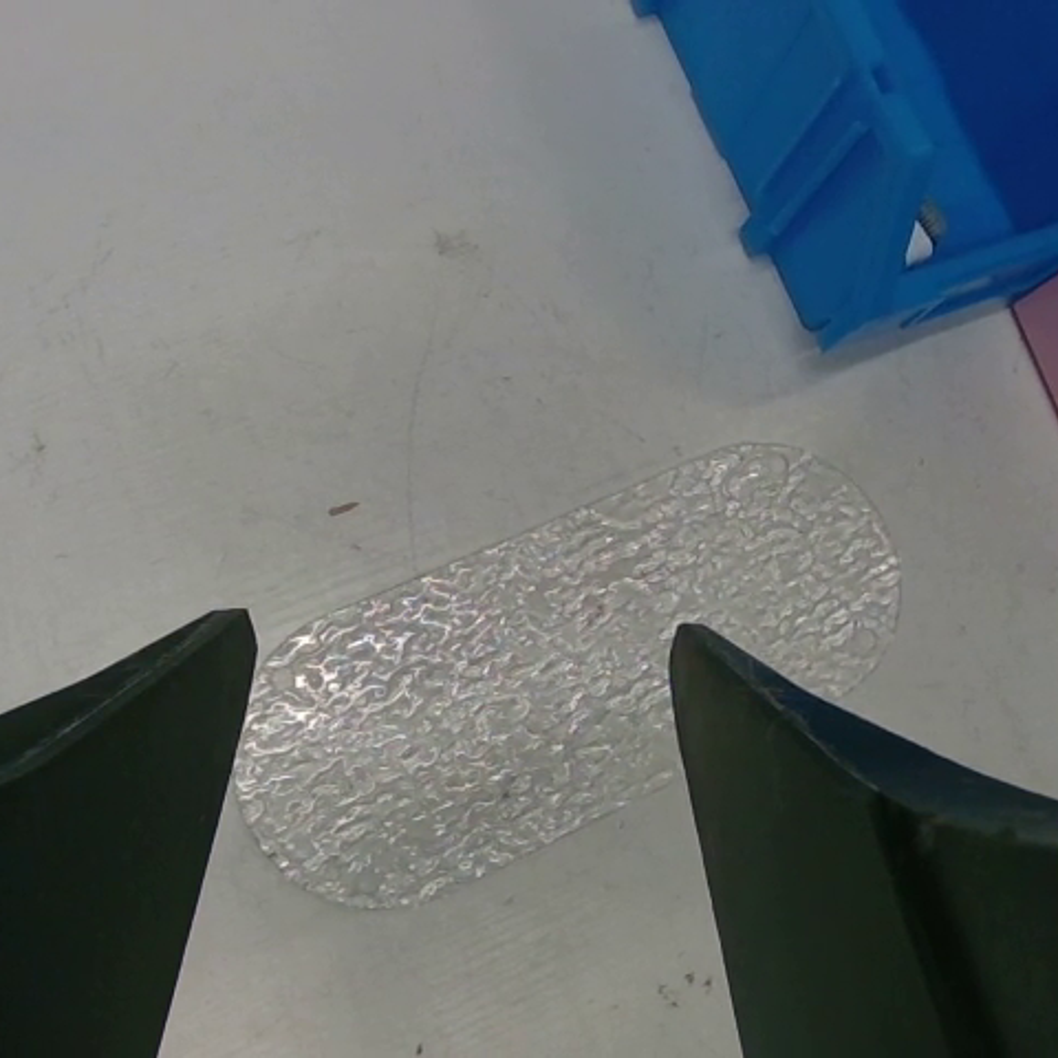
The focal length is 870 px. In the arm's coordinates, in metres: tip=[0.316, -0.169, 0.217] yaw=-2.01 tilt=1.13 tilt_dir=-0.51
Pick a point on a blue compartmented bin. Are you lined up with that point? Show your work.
Blue compartmented bin: at (1023, 126)
Where the gripper would land if lowered vertically: (412, 701)
Error right in the image ≈ 0.264 m
Error up in the image ≈ 0.254 m
Image right, in the arm's axes = (cos(yaw), sin(yaw)) = (cos(-2.01), sin(-2.01)) = (-0.425, -0.905)
Image up, in the arm's axes = (-sin(yaw), cos(yaw)) = (0.905, -0.425)
Move = error right × image right + error up × image up = 0.264 × (-0.425, -0.905) + 0.254 × (0.905, -0.425) = (0.118, -0.347) m
New position = tip + move = (0.316, -0.169) + (0.118, -0.347) = (0.434, -0.516) m
Length of the move = √(0.118² + (-0.347)²) = 0.367 m
Lined up (within 0.02 m)? 0.367 ≥ 0.02, so no
